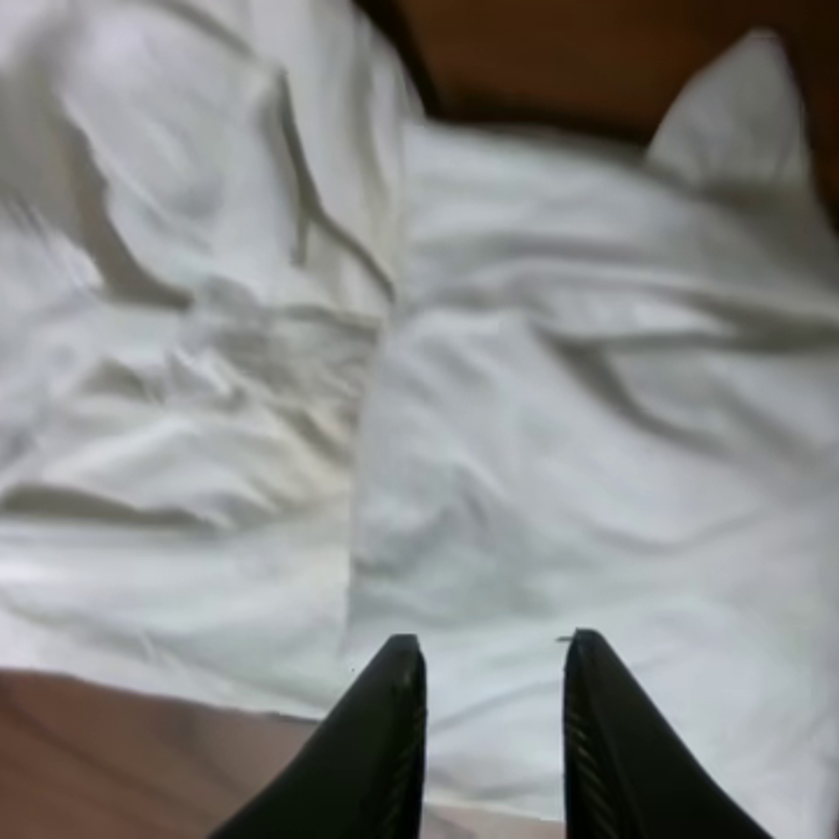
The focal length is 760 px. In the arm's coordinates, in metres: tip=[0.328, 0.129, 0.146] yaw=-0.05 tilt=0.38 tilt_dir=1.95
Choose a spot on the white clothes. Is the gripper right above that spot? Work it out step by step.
White clothes: pixel (572, 420)
Spot straight below the gripper: (568, 502)
Gap right in the picture ≈ 0.001 m
Gap up in the picture ≈ 0.023 m
Picture right, in the arm's axes = (cos(yaw), sin(yaw)) = (cos(-0.05), sin(-0.05)) = (0.999, -0.050)
Picture up, in the arm's axes = (-sin(yaw), cos(yaw)) = (0.050, 0.999)
Move = gap right × picture right + gap up × picture up = 0.001 × (0.999, -0.050) + 0.023 × (0.050, 0.999) = (0.002, 0.023) m
Target = tip + move = (0.328, 0.129) + (0.002, 0.023) = (0.330, 0.152) m
Length of the move = √(0.002² + 0.023²) = 0.023 m
Lined up (within 0.02 m)? 0.023 ≥ 0.02, so no
